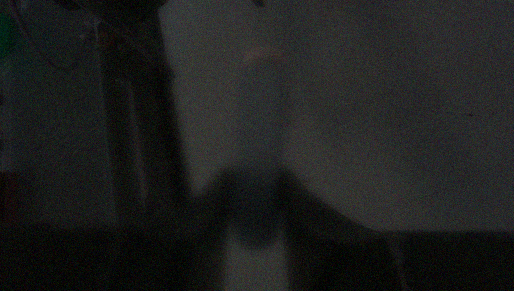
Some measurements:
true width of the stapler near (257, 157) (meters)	0.03
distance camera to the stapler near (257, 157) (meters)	0.14
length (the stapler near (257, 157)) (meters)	0.12
